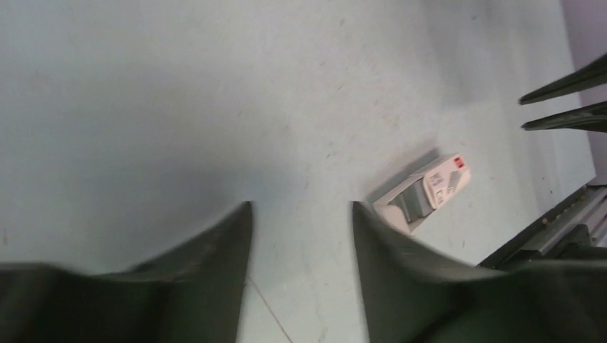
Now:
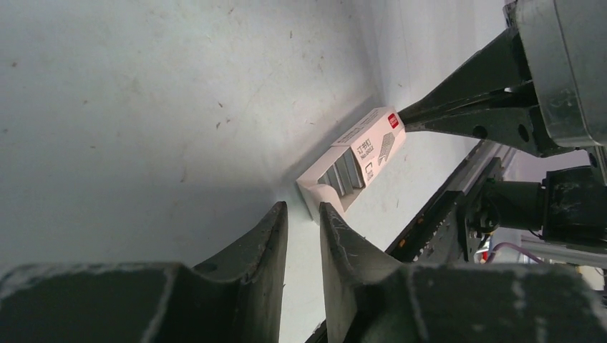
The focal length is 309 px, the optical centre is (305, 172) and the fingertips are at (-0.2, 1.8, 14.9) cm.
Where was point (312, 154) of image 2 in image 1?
[387, 185]
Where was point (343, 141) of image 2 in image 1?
[417, 173]
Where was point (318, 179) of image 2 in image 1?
[390, 201]
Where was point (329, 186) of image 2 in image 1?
[398, 208]
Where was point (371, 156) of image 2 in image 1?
[441, 185]
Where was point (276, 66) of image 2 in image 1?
[366, 123]
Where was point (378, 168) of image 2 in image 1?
[447, 196]
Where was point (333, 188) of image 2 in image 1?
[401, 211]
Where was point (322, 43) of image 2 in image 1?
[397, 109]
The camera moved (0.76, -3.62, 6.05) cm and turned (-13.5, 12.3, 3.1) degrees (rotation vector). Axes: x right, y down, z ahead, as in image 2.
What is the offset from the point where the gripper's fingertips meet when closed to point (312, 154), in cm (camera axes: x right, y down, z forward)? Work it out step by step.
Match in image 1: (387, 185)
Lens distortion: small
With the camera's turn undone = (387, 185) rotated by (13.5, -12.3, -3.1) degrees = (318, 109)
Shift in y = 109 - 154 = -45 px
Pixels from centre = 109 - 172 = -63 px
Depth = (focal length · move down - pixels from centre · move ahead) / shift = (309 · (-3.62) - (-63) · 6.05) / (-45) = (-1118.58 - (-381.15)) / (-45) = -737.43 / (-45) = 16.4 cm
Right of the camera = (x - centre x) · depth / focal length = (312 - 305) · 16.4 / 309 = 0.4 cm
Down from the camera = (y - centre y) · depth / focal length = (154 - 172) · 16.4 / 309 = -1.0 cm
Offset = (right, down, depth) - fingertips = (0.4, -1.0, 16.4) - (-0.2, 1.8, 14.9) = (0.6, -2.8, 1.5) cm
Would the fingertips close on that exact spot? no
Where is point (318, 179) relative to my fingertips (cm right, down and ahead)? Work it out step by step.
Match in image 1: (390, 201)
Lens distortion: small
With the camera's turn undone = (390, 201) rotated by (13.5, -12.3, -3.1) degrees = (321, 125)
Shift in y = 125 - 179 = -54 px
Pixels from centre = 125 - 172 = -47 px
Depth = (focal length · move down - pixels from centre · move ahead) / shift = (309 · (-3.62) - (-47) · 6.05) / (-54) = (-1118.58 - (-284.35)) / (-54) = -834.23 / (-54) = 15.4 cm
Right of the camera = (x - centre x) · depth / focal length = (318 - 305) · 15.4 / 309 = 0.6 cm
Down from the camera = (y - centre y) · depth / focal length = (179 - 172) · 15.4 / 309 = 0.3 cm
Offset = (right, down, depth) - fingertips = (0.6, 0.3, 15.4) - (-0.2, 1.8, 14.9) = (0.8, -1.5, 0.5) cm
Would the fingertips close on that exact spot? maybe
